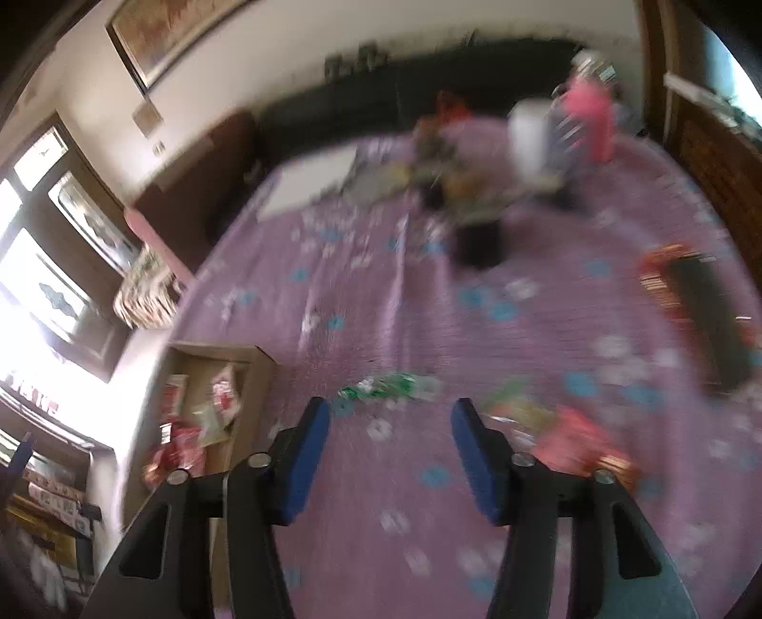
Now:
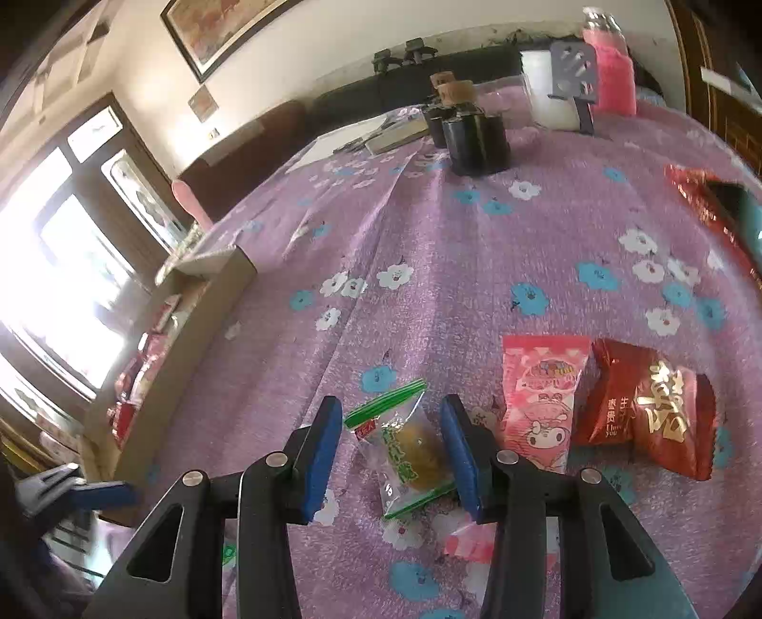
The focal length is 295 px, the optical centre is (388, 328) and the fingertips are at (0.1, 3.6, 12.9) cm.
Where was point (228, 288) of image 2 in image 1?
[256, 390]
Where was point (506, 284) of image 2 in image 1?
[516, 398]
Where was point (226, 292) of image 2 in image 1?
[256, 395]
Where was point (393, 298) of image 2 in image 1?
[430, 409]
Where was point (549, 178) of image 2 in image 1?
[543, 273]
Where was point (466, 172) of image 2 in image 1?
[467, 265]
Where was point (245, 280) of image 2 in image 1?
[269, 377]
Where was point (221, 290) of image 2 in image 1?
[252, 396]
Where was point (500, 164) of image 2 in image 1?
[499, 257]
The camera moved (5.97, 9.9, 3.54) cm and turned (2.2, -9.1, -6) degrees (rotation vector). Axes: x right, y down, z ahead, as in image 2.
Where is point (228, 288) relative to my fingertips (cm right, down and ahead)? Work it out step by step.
Same point in image 1: (256, 390)
Lens distortion: too large to triangulate
Depth ≈ 25.0 cm
Right of the camera ≈ -15.3 cm
Down from the camera ≈ -3.8 cm
Offset = (right, down, depth) - fingertips = (-15.3, -3.8, 25.0) - (0.1, 3.6, 12.9) = (-15.4, -7.4, 12.1) cm
If I closed now, would that point be between the fingertips? no
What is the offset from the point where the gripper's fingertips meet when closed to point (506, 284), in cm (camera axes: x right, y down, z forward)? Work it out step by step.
Same point in image 1: (516, 398)
Lens distortion: too large to triangulate
Depth ≈ 15.5 cm
Right of the camera ≈ 6.6 cm
Down from the camera ≈ -2.5 cm
Offset = (right, down, depth) - fingertips = (6.6, -2.5, 15.5) - (0.1, 3.6, 12.9) = (6.5, -6.1, 2.6) cm
If I closed now, would that point be between the fingertips? no
